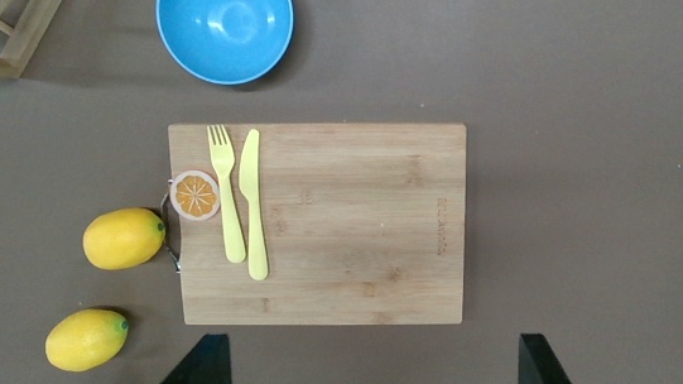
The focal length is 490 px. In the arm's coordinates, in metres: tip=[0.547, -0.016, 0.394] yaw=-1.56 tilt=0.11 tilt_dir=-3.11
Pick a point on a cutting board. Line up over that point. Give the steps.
Cutting board: at (321, 224)
Where the gripper would land: (396, 147)
Gap right in the image ≈ -0.087 m
Gap up in the image ≈ -0.087 m
Image right, in the arm's axes = (cos(yaw), sin(yaw)) = (cos(-1.56), sin(-1.56)) = (0.011, -1.000)
Image up, in the arm's axes = (-sin(yaw), cos(yaw)) = (1.000, 0.011)
Move = gap right × image right + gap up × image up = -0.087 × (0.011, -1.000) + (-0.087) × (1.000, 0.011) = (-0.088, 0.086) m
Goal = tip + move = (0.547, -0.016) + (-0.088, 0.086) = (0.459, 0.070) m
Distance to move = √((-0.088)² + 0.086²) = 0.123 m
Lined up to begin with (within 0.02 m)? 0.123 ≥ 0.02, so no
